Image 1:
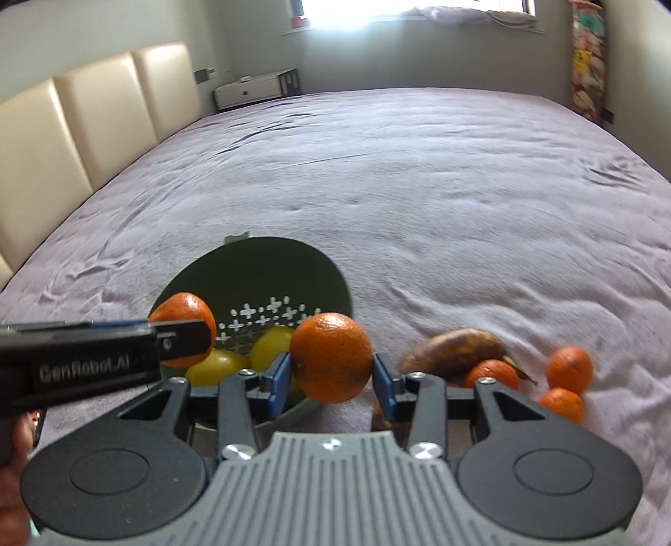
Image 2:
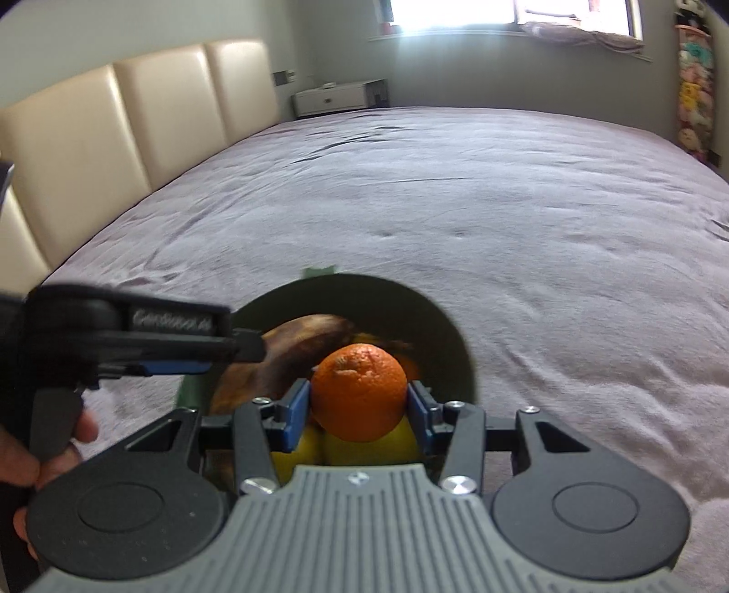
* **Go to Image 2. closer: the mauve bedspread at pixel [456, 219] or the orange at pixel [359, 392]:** the orange
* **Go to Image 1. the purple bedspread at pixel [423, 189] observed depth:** 20.0 inches
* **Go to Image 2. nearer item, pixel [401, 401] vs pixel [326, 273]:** pixel [401, 401]
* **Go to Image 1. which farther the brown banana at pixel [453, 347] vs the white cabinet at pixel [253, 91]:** the white cabinet
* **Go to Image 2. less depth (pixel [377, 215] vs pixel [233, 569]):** pixel [233, 569]
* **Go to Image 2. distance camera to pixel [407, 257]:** 16.2 inches
